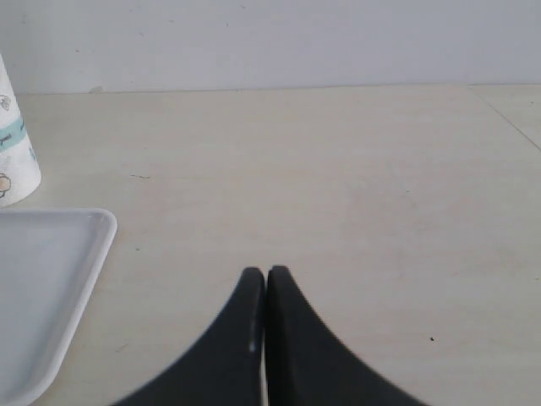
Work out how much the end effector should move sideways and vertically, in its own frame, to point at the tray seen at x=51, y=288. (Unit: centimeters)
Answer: left 17 cm; down 12 cm
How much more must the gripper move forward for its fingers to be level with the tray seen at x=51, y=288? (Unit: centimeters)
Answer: 18 cm
